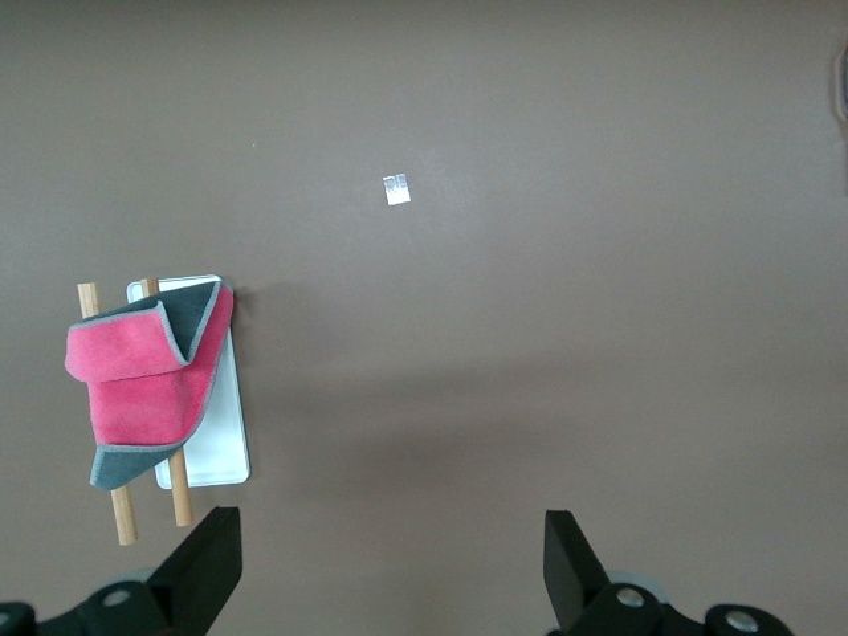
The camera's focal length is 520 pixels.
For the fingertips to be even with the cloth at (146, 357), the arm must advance 0.29 m.
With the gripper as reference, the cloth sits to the left.
